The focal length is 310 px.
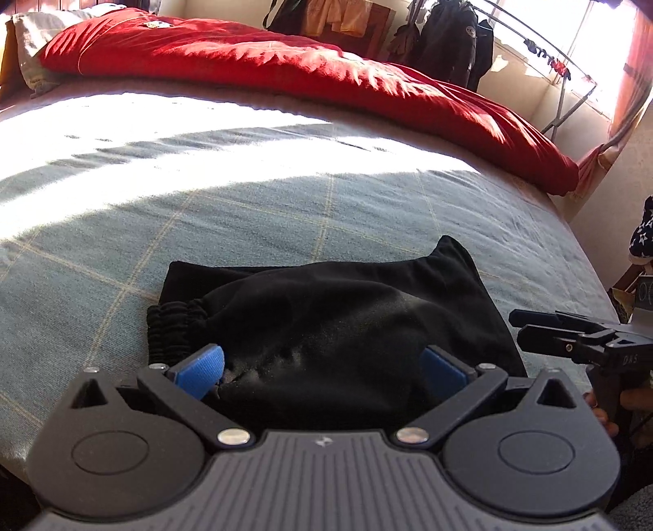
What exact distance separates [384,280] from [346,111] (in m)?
0.51

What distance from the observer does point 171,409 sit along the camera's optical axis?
2.68 inches

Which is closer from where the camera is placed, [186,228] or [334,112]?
[186,228]

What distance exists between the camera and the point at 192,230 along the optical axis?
286 millimetres

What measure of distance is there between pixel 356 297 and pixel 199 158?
0.994ft

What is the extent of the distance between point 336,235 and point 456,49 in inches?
58.92

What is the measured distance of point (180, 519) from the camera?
0.03 meters

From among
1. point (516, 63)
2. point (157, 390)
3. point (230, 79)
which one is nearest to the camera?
point (157, 390)

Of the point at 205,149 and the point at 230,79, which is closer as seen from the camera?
the point at 205,149

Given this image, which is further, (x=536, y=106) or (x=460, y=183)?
(x=536, y=106)

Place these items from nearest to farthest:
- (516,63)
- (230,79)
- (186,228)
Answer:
(186,228) → (230,79) → (516,63)

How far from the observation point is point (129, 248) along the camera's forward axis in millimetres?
251

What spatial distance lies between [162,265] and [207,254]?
45 mm

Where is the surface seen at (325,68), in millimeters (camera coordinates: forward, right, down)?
(592, 6, -484)

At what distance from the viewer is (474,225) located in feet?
1.45

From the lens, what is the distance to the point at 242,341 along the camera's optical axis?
0.625 ft

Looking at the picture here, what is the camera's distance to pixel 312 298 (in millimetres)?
216

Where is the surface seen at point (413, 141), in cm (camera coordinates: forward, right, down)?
(61.4, 20.3, -30.1)

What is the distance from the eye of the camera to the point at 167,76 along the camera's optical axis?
0.55 meters

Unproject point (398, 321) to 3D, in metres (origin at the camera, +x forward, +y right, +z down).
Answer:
(0.229, 0.059, 0.035)

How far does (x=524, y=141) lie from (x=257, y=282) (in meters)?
0.90

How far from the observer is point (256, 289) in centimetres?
20.8

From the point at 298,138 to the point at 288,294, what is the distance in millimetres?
369
